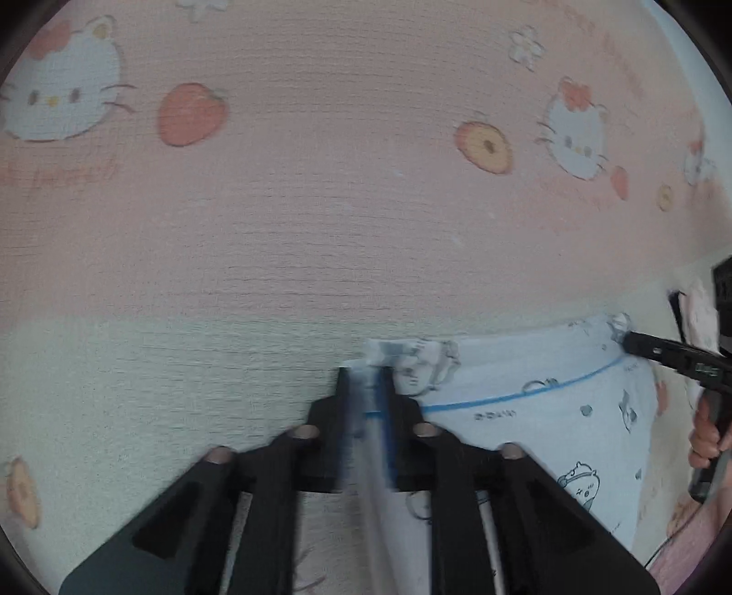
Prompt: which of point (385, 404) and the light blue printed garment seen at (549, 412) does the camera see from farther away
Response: the light blue printed garment seen at (549, 412)

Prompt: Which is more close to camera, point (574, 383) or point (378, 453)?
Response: point (378, 453)

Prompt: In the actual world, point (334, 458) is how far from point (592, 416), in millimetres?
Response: 182 millimetres

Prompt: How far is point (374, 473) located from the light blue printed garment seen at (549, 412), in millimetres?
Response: 112 millimetres

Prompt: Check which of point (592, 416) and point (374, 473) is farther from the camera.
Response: point (592, 416)

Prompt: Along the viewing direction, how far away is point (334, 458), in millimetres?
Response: 71 millimetres

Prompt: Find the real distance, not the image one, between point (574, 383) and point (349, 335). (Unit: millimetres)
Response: 158 millimetres

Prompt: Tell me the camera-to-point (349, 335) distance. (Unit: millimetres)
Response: 151 millimetres

